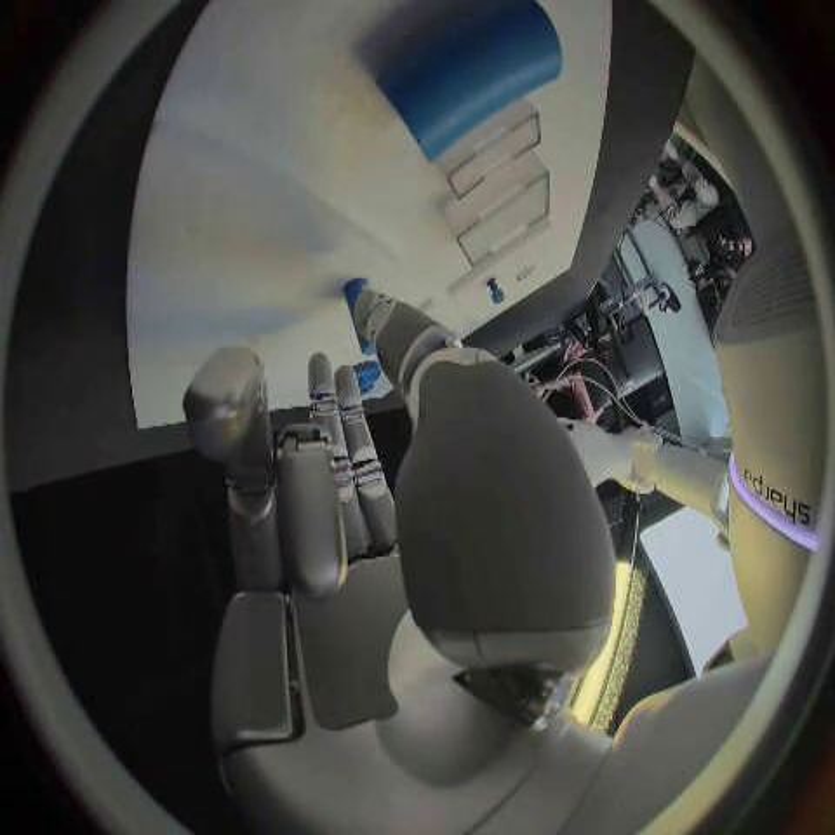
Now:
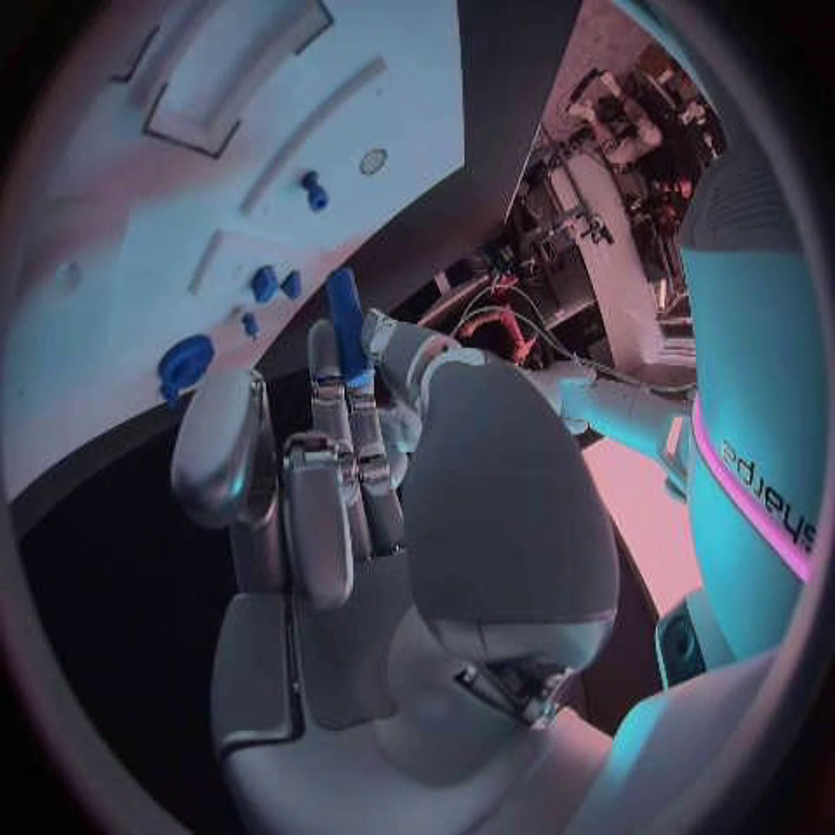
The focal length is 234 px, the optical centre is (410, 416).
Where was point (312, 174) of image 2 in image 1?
[495, 273]
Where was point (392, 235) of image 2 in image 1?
[511, 312]
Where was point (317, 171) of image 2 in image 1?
[497, 271]
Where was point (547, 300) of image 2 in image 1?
[617, 369]
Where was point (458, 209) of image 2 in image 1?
[557, 294]
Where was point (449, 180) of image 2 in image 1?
[558, 276]
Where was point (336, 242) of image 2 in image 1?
[481, 314]
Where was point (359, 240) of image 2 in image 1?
[492, 314]
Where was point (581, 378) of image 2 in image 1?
[649, 443]
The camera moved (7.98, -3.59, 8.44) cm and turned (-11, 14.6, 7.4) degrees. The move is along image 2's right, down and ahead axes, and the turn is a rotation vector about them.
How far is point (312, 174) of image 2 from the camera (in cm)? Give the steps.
Match in image 1: (495, 273)
Lens distortion: too large to triangulate
Depth ~ 11.5 cm
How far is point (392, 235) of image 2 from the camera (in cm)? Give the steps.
Match in image 1: (511, 312)
Lens distortion: too large to triangulate
Depth ~ 27.7 cm
